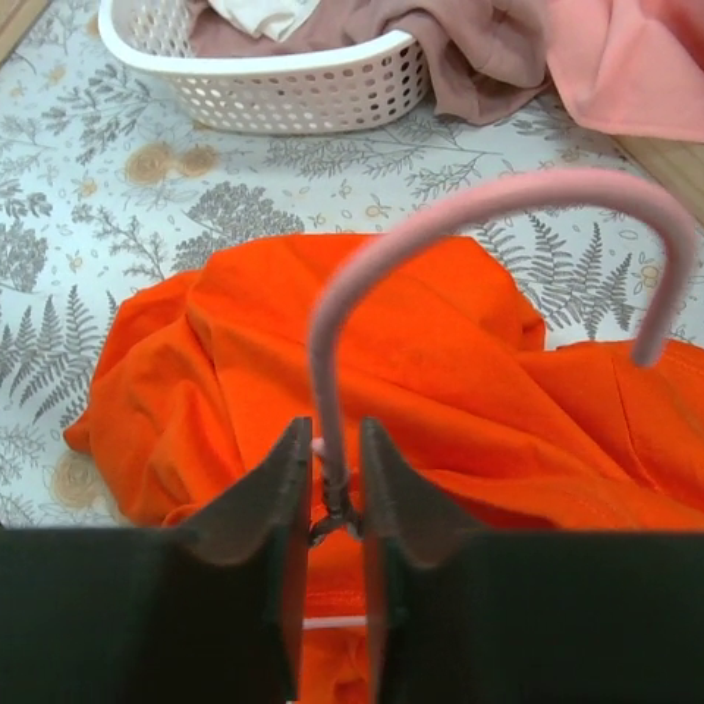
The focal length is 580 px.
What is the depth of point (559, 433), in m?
0.252
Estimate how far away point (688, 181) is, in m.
0.316
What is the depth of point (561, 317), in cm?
33.0
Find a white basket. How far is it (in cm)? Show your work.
Position in the image: (360, 87)
Edge pixels: (110, 52), (423, 96)
Apparent span = sqrt((423 - 110)^2 + (96 - 52)^2) = 316 px
Real span ≈ 20.3 cm
Distance = focal length * real span / apparent span = 580 * 20.3 / 316 = 37.3 cm
